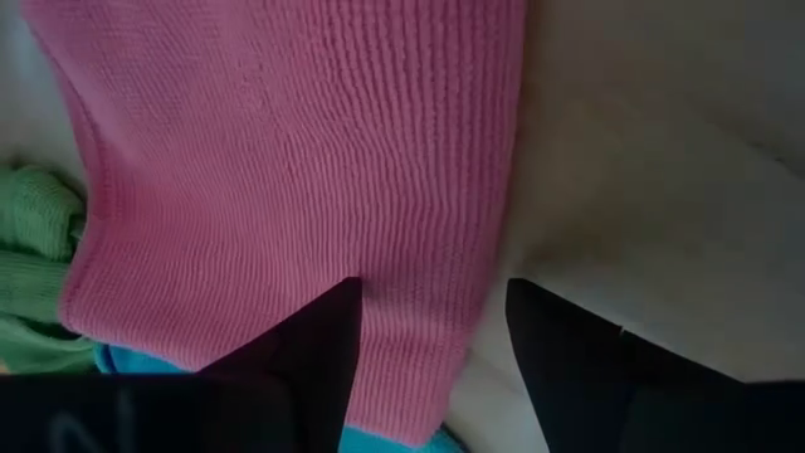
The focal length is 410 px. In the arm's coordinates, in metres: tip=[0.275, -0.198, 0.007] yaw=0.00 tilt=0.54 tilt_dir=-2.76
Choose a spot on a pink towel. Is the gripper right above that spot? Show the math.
Pink towel: at (294, 123)
Going straight down, the gripper lands at: (443, 301)
Error right in the image ≈ -0.040 m
Error up in the image ≈ 0.044 m
Image right, in the arm's axes = (cos(yaw), sin(yaw)) = (cos(0.00), sin(0.00)) = (1.000, 0.000)
Image up, in the arm's axes = (-sin(yaw), cos(yaw)) = (0.000, 1.000)
Move = error right × image right + error up × image up = -0.040 × (1.000, 0.000) + 0.044 × (0.000, 1.000) = (-0.040, 0.044) m
Target = tip + move = (0.275, -0.198) + (-0.040, 0.044) = (0.235, -0.154) m
Distance to move = √((-0.040)² + 0.044²) = 0.059 m
Lined up (within 0.02 m)? 0.059 ≥ 0.02, so no
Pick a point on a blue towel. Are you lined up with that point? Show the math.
Blue towel: at (118, 360)
Going straight down, the gripper lands at: (443, 301)
Error right in the image ≈ -0.148 m
Error up in the image ≈ -0.074 m
Image right, in the arm's axes = (cos(yaw), sin(yaw)) = (cos(0.00), sin(0.00)) = (1.000, 0.000)
Image up, in the arm's axes = (-sin(yaw), cos(yaw)) = (0.000, 1.000)
Move = error right × image right + error up × image up = -0.148 × (1.000, 0.000) + (-0.074) × (0.000, 1.000) = (-0.148, -0.074) m
Target = tip + move = (0.275, -0.198) + (-0.148, -0.074) = (0.127, -0.272) m
Distance to move = √((-0.148)² + (-0.074)²) = 0.165 m
Lined up (within 0.02 m)? 0.165 ≥ 0.02, so no
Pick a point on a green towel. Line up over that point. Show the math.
Green towel: at (40, 205)
Going straight down, the gripper lands at: (443, 301)
Error right in the image ≈ -0.203 m
Error up in the image ≈ -0.014 m (as if seen from straight overhead; perspective puts the point's pixel above the landing spot)
Image right, in the arm's axes = (cos(yaw), sin(yaw)) = (cos(0.00), sin(0.00)) = (1.000, 0.000)
Image up, in the arm's axes = (-sin(yaw), cos(yaw)) = (0.000, 1.000)
Move = error right × image right + error up × image up = -0.203 × (1.000, 0.000) + (-0.014) × (0.000, 1.000) = (-0.203, -0.014) m
Target = tip + move = (0.275, -0.198) + (-0.203, -0.014) = (0.072, -0.212) m
Distance to move = √((-0.203)² + (-0.014)²) = 0.203 m
Lined up before moving (within 0.02 m)? 0.203 ≥ 0.02, so no
